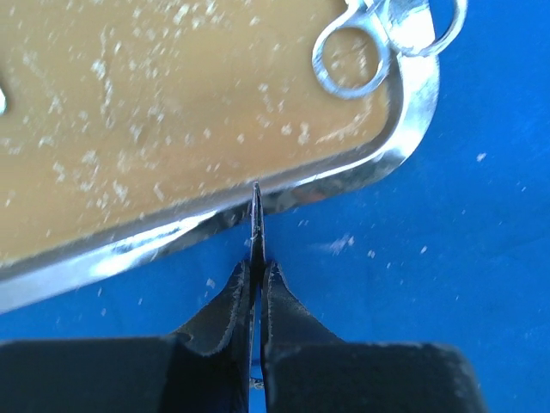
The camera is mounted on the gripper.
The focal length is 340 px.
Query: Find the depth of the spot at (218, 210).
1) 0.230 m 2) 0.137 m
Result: 2
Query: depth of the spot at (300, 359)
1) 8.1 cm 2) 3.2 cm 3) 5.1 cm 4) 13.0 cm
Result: 2
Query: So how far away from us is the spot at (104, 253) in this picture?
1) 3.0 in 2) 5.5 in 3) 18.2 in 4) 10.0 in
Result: 2
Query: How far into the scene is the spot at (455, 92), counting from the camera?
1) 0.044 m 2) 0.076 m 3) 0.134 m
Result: 3
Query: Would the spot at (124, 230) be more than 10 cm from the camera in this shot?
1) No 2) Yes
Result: 2
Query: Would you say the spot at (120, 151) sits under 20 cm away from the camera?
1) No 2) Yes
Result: 2
